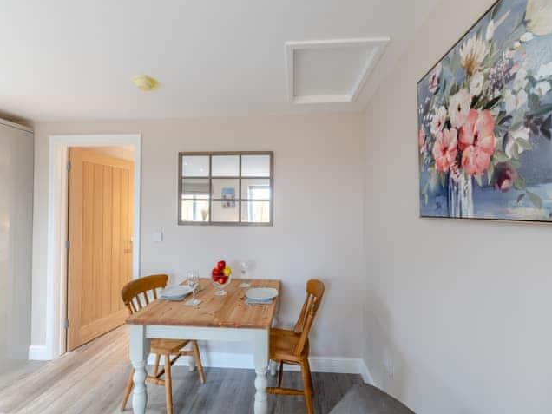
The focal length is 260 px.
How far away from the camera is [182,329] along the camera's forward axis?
151 cm

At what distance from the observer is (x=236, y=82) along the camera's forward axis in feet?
6.21

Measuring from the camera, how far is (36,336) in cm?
252

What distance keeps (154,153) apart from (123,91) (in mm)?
647

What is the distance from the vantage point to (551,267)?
66cm

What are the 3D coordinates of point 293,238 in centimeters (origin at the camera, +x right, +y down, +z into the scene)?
(17, 30, 243)

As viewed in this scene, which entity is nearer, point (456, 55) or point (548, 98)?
point (548, 98)

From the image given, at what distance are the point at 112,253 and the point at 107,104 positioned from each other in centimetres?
177

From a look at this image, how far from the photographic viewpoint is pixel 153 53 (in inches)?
60.5

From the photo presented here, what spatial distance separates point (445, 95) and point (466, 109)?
0.55 feet

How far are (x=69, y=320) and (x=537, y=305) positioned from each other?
3.50m

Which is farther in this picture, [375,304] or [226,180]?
[226,180]

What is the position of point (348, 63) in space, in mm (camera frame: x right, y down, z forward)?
(477, -942, 1687)

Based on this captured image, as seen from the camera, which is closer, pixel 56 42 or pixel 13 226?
pixel 56 42

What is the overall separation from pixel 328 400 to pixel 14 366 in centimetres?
283

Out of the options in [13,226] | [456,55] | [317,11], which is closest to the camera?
[456,55]

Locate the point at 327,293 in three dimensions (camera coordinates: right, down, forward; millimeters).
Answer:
(478, 805, 2378)

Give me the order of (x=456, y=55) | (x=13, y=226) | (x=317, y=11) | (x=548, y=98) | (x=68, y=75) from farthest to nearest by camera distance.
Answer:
(x=13, y=226)
(x=68, y=75)
(x=317, y=11)
(x=456, y=55)
(x=548, y=98)

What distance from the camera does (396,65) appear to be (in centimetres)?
161

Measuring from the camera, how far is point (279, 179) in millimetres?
2449

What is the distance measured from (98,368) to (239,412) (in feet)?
4.75

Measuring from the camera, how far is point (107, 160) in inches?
120

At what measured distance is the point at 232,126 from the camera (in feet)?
8.23
